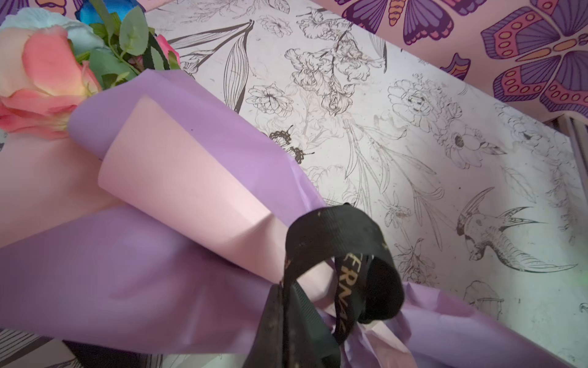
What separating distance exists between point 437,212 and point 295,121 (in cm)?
20.2

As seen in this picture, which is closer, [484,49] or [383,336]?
[383,336]

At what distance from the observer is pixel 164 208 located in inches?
4.27

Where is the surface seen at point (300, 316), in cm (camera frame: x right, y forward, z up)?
(0.6, 7.2, -4.5)

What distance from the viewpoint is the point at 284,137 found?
25.7 cm

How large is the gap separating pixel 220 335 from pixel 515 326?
0.280m

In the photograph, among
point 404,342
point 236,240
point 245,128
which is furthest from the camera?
point 245,128

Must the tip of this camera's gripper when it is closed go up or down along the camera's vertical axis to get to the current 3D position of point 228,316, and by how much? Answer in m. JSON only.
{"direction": "down", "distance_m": 0.023}

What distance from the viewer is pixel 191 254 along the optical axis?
0.453ft

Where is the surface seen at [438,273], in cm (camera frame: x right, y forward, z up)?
(16.1, 21.2, -9.0)

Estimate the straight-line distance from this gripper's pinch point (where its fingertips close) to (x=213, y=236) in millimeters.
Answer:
46

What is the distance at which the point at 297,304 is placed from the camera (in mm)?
78

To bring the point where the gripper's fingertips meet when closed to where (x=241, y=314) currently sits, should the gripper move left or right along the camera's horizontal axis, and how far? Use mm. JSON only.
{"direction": "left", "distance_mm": 23}

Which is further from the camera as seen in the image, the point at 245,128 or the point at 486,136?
the point at 486,136

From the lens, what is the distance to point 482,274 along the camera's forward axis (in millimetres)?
220

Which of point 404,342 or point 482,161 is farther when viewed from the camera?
point 482,161

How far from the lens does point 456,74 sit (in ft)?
1.470

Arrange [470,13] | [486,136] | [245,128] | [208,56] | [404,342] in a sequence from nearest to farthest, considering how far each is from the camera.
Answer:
[404,342] < [245,128] < [208,56] < [486,136] < [470,13]

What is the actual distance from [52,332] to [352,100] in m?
0.354

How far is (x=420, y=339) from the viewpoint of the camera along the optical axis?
133 mm

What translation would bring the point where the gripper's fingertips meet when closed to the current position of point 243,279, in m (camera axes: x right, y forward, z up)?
(-0.025, 0.045, -0.012)

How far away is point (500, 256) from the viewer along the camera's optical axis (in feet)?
0.768

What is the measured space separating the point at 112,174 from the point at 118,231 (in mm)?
39

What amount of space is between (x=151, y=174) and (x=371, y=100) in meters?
0.321

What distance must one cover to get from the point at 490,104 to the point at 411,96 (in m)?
0.167

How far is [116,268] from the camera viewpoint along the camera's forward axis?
11.2cm

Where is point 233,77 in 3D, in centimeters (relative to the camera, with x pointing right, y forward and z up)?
(-6.9, 29.1, 13.4)
